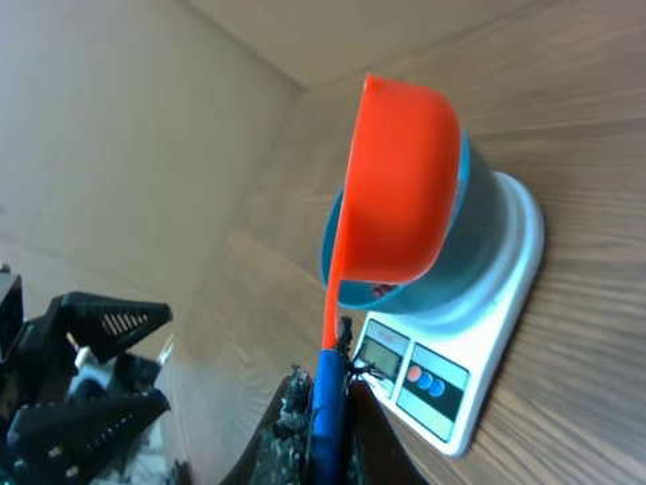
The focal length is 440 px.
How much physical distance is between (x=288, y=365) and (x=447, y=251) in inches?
13.92

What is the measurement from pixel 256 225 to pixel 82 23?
0.527m

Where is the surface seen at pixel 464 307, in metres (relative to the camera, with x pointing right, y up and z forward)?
(0.105, -0.048, 0.320)

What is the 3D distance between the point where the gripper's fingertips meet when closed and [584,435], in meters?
0.231

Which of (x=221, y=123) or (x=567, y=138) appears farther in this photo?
(x=221, y=123)

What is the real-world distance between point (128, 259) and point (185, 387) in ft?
1.114

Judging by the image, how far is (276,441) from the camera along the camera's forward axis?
0.211ft

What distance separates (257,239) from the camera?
875 mm

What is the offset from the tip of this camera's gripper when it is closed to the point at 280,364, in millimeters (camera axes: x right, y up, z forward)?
(-59, -127, 489)

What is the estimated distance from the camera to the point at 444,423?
0.314 metres

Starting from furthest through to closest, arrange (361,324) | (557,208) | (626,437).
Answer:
(361,324)
(557,208)
(626,437)

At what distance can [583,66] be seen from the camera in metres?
0.368

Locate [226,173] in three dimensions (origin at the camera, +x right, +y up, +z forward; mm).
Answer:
(-231, 167, 1065)

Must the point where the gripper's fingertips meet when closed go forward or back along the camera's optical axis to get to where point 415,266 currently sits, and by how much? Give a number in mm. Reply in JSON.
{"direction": "forward", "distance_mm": 29}

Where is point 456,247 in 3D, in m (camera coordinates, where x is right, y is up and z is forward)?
(0.086, -0.003, 0.277)

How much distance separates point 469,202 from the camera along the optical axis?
0.272 metres

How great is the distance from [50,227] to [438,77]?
32.93 inches

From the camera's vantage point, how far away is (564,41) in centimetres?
40.0

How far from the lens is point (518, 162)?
38.5cm

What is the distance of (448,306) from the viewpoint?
1.076 feet

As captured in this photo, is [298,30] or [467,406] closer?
[467,406]

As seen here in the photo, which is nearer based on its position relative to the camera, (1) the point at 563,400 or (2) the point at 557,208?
(1) the point at 563,400

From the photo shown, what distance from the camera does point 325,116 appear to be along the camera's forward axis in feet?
2.823

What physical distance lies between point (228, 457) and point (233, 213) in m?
0.623

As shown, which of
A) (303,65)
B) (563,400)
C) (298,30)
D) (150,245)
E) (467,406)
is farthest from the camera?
(150,245)

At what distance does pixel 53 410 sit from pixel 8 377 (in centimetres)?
5.5

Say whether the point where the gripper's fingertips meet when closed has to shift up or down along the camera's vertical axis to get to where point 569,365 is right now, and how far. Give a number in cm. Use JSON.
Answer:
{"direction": "down", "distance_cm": 4.5}
